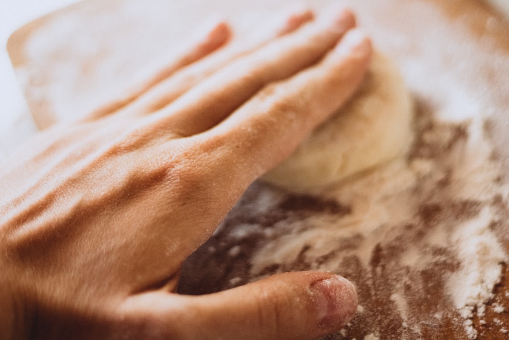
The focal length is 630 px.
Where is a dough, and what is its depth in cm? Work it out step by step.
Pixel: (353, 133)
Edges: (288, 188), (406, 89)
Span in pixels = √((406 − 288)² + (188 − 89)²) = 154 px
Physical span ≈ 7.0 cm
Distance from the camera = focal length × physical span / span in pixels = 630 × 7.0 / 154 = 28.6 cm
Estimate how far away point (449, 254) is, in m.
0.256
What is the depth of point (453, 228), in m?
0.263
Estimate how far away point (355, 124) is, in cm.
28.6
